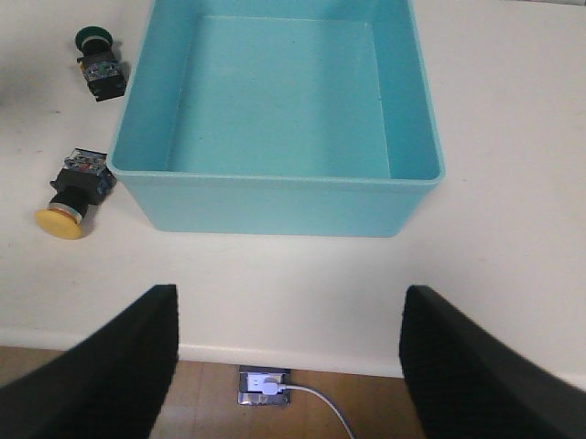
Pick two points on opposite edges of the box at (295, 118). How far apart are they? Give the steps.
True size ≈ 23.6 cm
Opposite edges: (122, 118), (432, 118)
Size in pixels = 432 − 122 = 310 px
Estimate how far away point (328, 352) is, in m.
0.356
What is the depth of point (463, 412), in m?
0.082
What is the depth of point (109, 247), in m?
0.396
